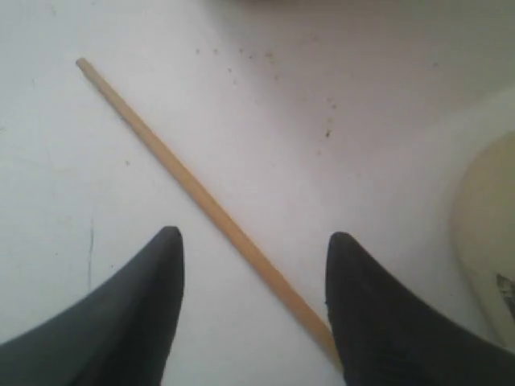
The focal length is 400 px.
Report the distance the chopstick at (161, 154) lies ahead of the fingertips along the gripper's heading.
Estimated 8.7 cm.
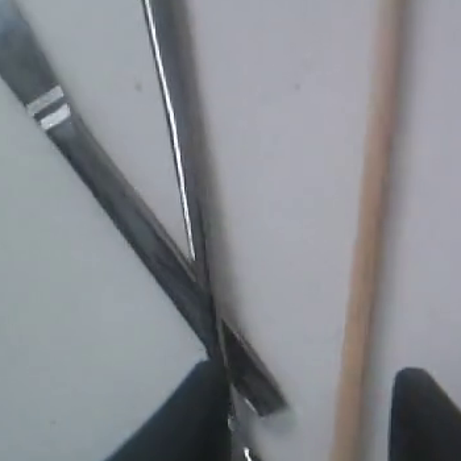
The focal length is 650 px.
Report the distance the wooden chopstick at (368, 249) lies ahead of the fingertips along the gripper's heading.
Estimated 10.2 cm.
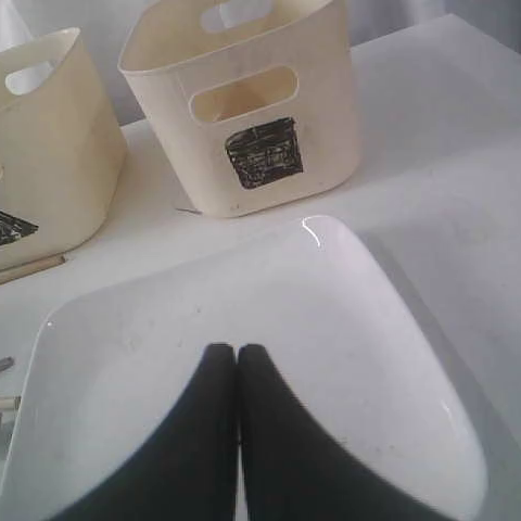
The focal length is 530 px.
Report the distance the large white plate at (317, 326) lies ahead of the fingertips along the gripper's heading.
Estimated 19.8 cm.
